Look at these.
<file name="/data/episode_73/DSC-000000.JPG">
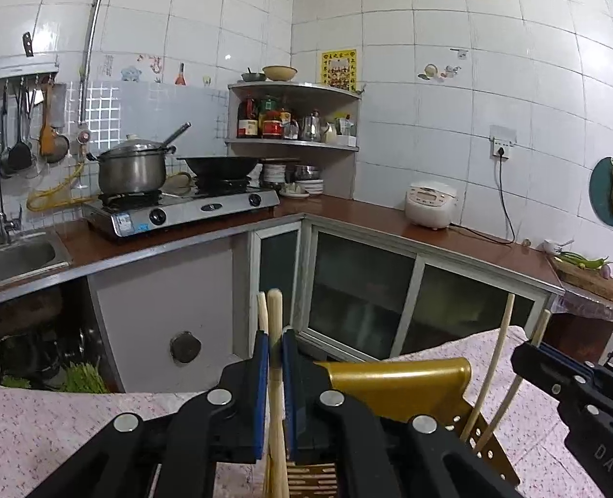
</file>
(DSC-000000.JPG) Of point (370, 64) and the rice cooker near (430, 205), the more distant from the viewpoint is point (370, 64).
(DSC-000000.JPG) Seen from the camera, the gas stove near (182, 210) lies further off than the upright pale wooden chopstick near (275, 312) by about 75.3 cm.
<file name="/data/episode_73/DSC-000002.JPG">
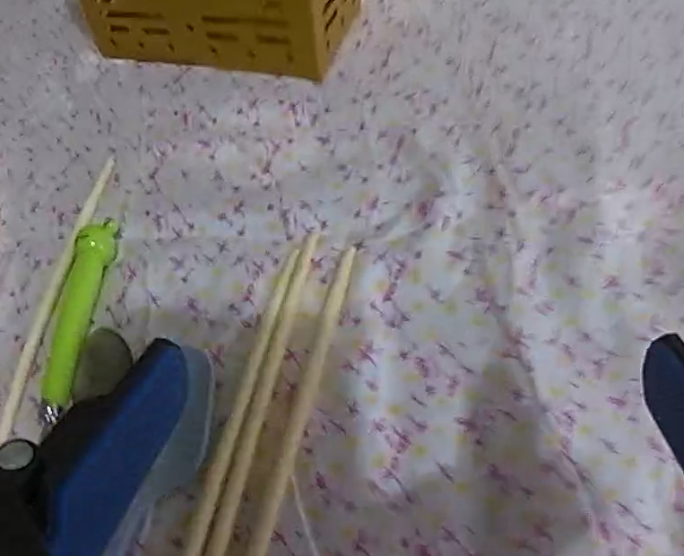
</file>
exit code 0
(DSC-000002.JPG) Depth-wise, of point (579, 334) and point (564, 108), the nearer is point (579, 334).
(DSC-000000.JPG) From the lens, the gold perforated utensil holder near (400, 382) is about 15.6 cm away.
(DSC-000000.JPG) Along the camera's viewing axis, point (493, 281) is 88.7 cm out.
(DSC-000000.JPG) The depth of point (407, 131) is 149.7 cm.
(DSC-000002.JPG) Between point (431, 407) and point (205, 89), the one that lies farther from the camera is point (205, 89).
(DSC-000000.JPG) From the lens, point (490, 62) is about 111.3 cm away.
